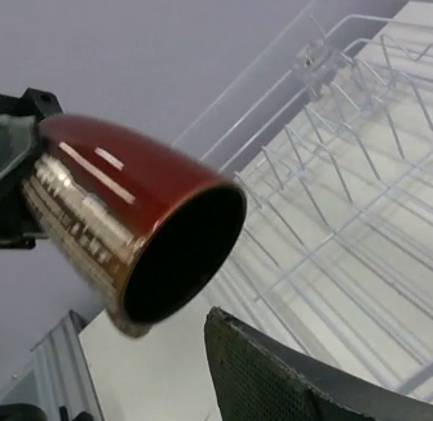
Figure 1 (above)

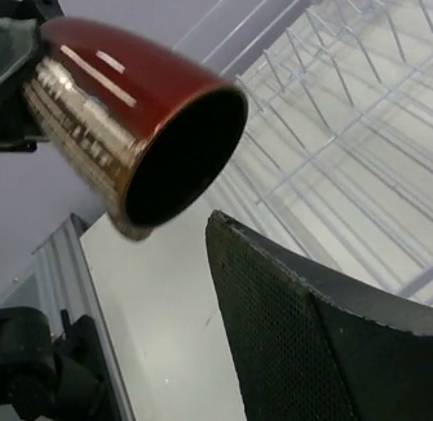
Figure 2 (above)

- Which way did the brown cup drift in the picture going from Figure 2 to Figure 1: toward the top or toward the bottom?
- Toward the bottom.
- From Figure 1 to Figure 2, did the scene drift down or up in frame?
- Up.
